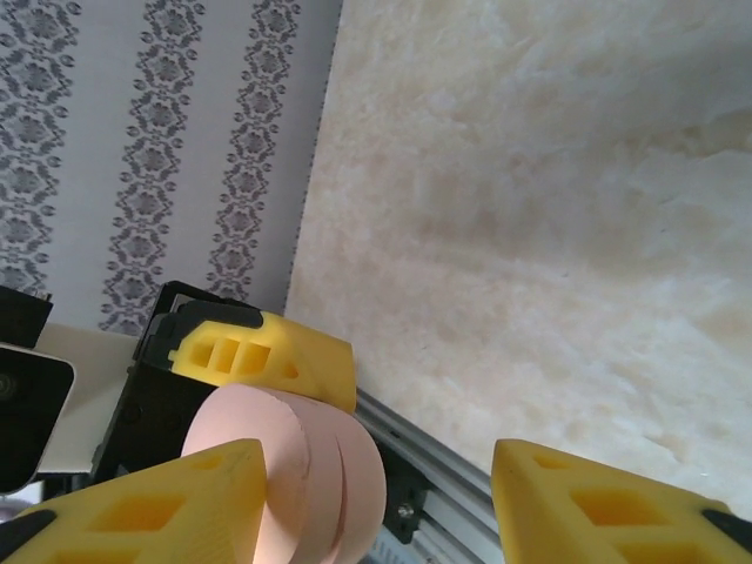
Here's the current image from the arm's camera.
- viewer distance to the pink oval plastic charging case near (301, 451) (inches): 3.7
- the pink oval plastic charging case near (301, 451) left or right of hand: left
